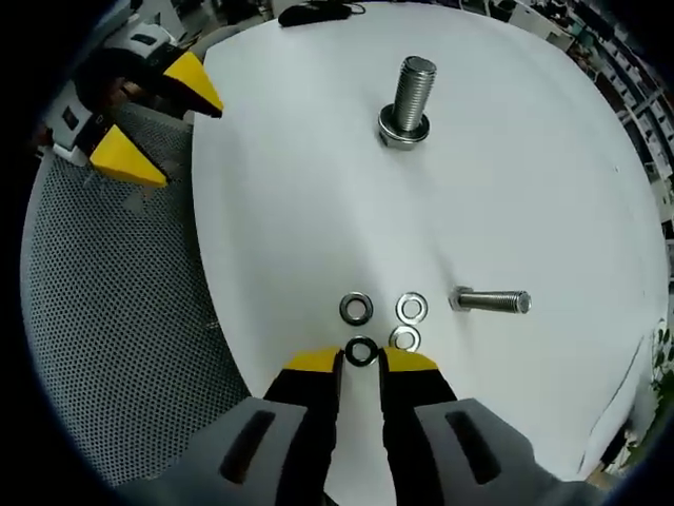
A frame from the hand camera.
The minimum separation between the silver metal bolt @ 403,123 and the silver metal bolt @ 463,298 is 9 cm.
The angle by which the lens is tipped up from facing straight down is 11°.
